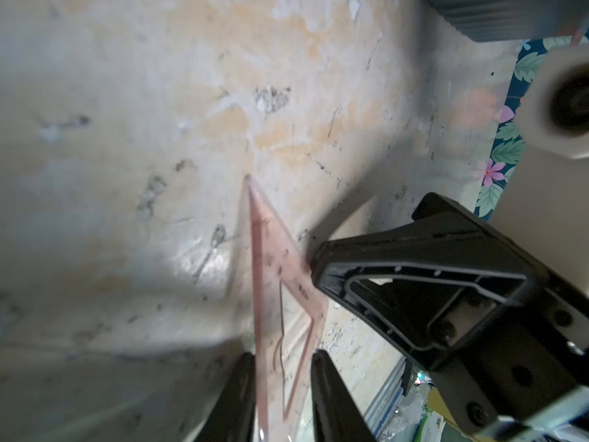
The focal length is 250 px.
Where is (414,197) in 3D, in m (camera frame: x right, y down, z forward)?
(0.089, -0.017, 0.186)

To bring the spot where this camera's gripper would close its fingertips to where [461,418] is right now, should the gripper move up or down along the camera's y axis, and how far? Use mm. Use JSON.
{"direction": "down", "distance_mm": 25}

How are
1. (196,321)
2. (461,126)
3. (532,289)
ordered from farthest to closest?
(461,126), (532,289), (196,321)

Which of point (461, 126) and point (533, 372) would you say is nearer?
point (533, 372)

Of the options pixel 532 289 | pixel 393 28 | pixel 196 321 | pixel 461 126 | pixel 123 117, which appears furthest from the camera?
pixel 461 126

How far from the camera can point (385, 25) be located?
0.105 meters

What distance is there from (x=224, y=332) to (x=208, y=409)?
0.025 metres

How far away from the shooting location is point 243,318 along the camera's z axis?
79mm

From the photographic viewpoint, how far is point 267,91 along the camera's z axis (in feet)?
0.225

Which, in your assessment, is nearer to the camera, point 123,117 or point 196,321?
point 123,117

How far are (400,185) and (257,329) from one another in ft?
0.392

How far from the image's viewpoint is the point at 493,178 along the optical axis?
579mm

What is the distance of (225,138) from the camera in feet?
0.204

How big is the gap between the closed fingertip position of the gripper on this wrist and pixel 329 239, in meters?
0.049

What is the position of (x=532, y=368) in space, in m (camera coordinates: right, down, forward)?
(0.086, 0.050, 0.091)

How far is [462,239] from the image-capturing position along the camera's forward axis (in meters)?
0.100

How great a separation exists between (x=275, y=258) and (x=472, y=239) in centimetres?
7.9

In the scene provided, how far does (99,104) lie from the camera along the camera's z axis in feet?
0.139

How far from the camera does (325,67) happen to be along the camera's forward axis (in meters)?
0.083

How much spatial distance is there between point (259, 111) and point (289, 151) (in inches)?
0.65

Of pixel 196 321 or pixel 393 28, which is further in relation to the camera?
pixel 393 28

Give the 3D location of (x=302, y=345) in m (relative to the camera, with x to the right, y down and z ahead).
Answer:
(0.004, 0.054, 0.115)

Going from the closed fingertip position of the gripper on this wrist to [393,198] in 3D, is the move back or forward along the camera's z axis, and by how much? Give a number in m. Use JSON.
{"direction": "forward", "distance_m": 0.059}

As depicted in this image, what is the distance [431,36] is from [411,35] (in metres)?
0.029

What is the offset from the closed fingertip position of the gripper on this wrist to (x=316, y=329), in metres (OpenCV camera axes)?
(0.013, 0.000, 0.027)

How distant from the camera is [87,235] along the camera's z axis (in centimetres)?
4.6
